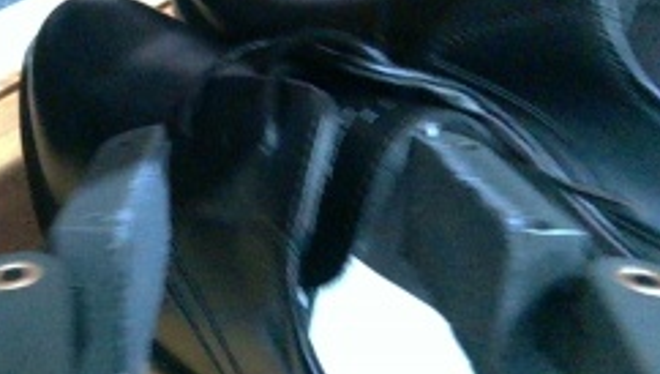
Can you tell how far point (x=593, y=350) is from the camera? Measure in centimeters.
Maybe 7 cm.
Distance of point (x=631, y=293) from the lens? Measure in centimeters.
About 7 cm from the camera.
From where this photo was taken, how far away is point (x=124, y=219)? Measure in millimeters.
It's roughly 73 mm from the lens.
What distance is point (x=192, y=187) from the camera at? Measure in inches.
Depth: 5 in.
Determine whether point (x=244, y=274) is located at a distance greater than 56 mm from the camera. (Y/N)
Y.
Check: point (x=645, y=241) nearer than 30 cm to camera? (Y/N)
Y.
